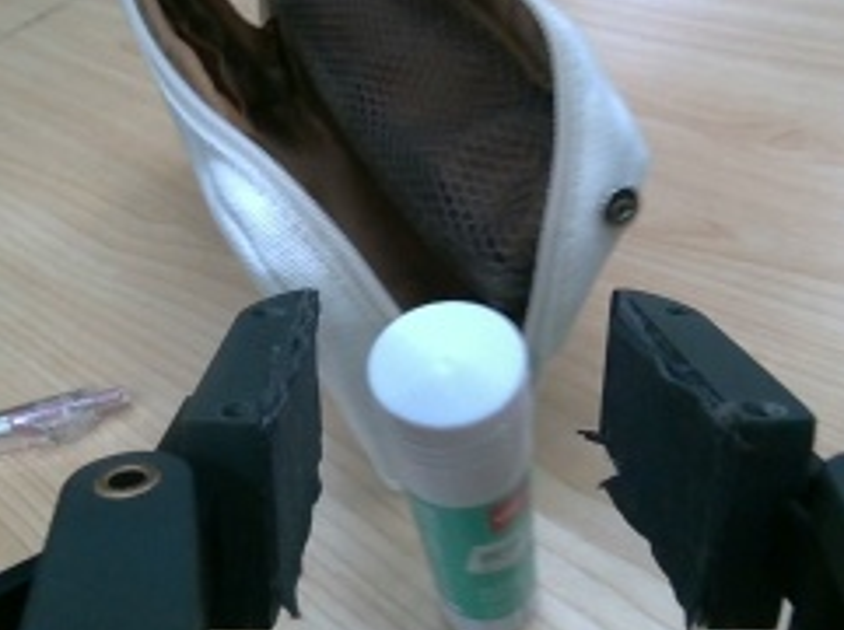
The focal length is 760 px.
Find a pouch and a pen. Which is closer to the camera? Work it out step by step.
Pouch: pixel (422, 155), depth ≈ 21.1 cm
Pen: pixel (54, 418), depth ≈ 24.8 cm
Compare the depths: 21.1 < 24.8
Answer: pouch
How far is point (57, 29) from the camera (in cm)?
45.9
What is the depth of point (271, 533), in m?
0.073
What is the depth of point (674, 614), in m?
0.180
